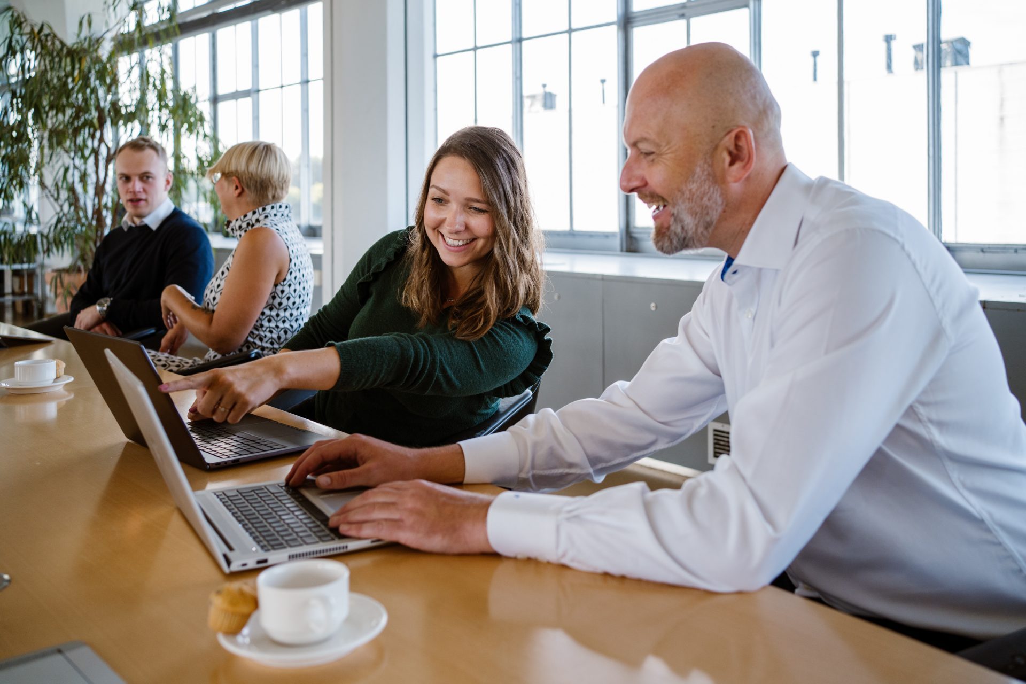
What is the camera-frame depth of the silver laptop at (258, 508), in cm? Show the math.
Edge pixels: (120, 388), (384, 544)
True span across the line of sight ≈ 40.4 cm
Span in pixels = √((384 - 120)² + (544 - 388)²) = 307 px
Focal length ≈ 900 px
Distance from the camera = focal length · true span / span in pixels = 900 · 40.4 / 307 = 118.4 cm
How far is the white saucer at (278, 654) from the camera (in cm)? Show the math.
Edge pixels: (221, 646), (387, 616)
True span across the line of sight ≈ 15.8 cm
Span in pixels = √((387 - 221)² + (646 - 616)²) = 169 px
Distance from the camera = focal length · true span / span in pixels = 900 · 15.8 / 169 = 84.1 cm
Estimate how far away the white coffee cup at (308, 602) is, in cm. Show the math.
Edge pixels: (258, 600), (349, 600)
True span across the line of sight ≈ 8.4 cm
Span in pixels = 349 - 258 = 91 px
Distance from the camera = focal length · true span / span in pixels = 900 · 8.4 / 91 = 83.1 cm
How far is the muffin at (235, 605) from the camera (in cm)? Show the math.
Edge pixels: (233, 582), (233, 634)
True span across the line of sight ≈ 5.1 cm
Span in pixels = 634 - 582 = 52 px
Distance from the camera = focal length · true span / span in pixels = 900 · 5.1 / 52 = 88.3 cm
